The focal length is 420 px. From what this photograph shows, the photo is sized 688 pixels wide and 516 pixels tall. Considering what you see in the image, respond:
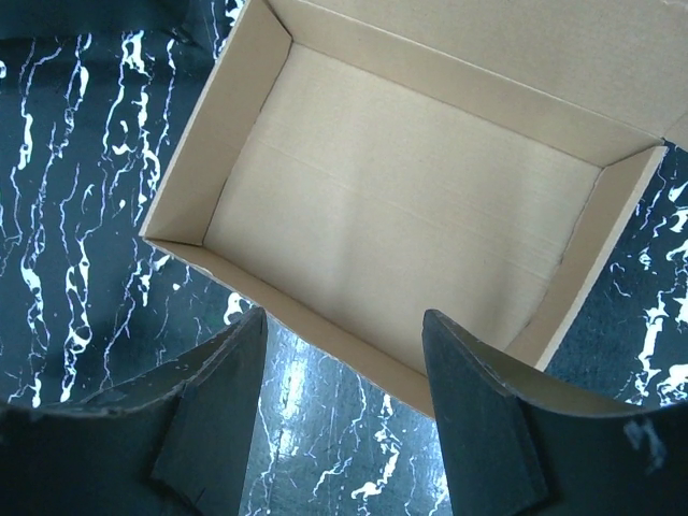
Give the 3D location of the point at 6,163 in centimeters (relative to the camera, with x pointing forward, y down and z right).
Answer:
(39.8, -9.5, -32.7)

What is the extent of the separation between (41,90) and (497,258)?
0.432 metres

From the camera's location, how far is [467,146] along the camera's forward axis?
0.293m

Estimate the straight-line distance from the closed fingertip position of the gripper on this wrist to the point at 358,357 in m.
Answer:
0.136

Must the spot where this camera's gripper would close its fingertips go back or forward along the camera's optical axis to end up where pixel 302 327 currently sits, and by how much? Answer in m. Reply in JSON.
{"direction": "forward", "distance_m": 0.124}

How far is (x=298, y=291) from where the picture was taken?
32.2 centimetres

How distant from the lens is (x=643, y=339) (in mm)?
265

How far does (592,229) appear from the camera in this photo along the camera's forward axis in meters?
0.242

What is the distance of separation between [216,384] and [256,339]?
3.9 cm

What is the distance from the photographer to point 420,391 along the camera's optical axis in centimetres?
27.3

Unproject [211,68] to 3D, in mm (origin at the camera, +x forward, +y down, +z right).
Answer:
(345, -161, -113)

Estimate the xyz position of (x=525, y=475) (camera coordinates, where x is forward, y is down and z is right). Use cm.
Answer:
(6.3, 3.2, 2.7)

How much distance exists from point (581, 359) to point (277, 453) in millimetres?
230

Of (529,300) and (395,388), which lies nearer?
(395,388)

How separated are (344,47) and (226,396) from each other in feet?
0.880

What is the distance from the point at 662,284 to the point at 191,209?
324 millimetres

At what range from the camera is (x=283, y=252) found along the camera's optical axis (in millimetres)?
326

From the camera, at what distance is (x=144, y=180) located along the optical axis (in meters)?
0.360

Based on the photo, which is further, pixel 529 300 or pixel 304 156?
pixel 304 156

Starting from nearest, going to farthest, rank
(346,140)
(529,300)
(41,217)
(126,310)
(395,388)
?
(395,388) → (529,300) → (346,140) → (126,310) → (41,217)

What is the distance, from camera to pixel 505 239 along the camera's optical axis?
0.285m

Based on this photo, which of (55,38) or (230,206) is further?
(55,38)

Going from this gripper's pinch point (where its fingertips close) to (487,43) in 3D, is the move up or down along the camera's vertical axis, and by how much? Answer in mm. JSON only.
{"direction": "up", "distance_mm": 133}

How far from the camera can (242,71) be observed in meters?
0.291

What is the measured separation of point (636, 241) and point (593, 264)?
3.05 inches

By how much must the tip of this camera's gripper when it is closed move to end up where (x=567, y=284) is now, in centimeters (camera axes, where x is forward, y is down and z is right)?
(9.4, -0.7, 12.9)

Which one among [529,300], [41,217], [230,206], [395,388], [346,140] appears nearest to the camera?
[395,388]
